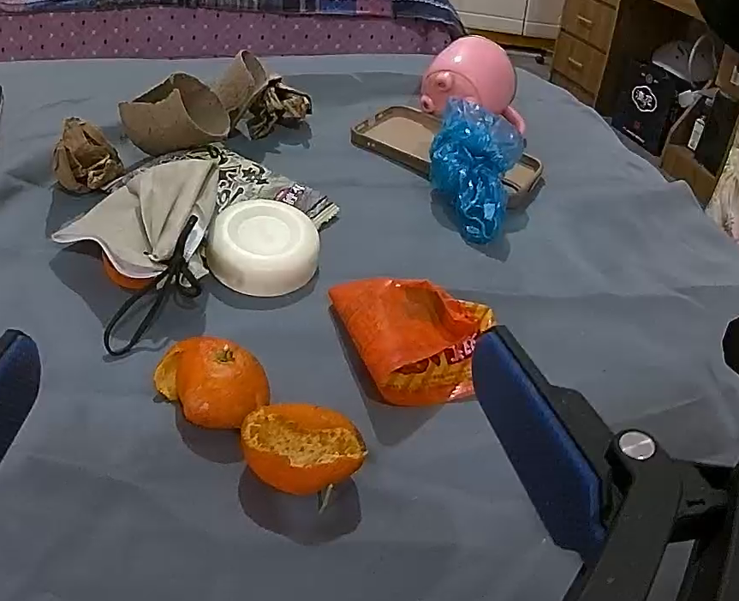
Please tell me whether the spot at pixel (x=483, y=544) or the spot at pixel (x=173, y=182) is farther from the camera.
The spot at pixel (x=173, y=182).
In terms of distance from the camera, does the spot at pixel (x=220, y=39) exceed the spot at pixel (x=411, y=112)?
Yes.
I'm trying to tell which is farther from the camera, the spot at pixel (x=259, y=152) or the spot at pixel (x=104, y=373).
The farther one is the spot at pixel (x=259, y=152).
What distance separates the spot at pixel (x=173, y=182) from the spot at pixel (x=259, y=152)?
That's roughly 12.1 centimetres.
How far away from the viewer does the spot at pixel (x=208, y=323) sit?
It's about 24.4 centimetres away.
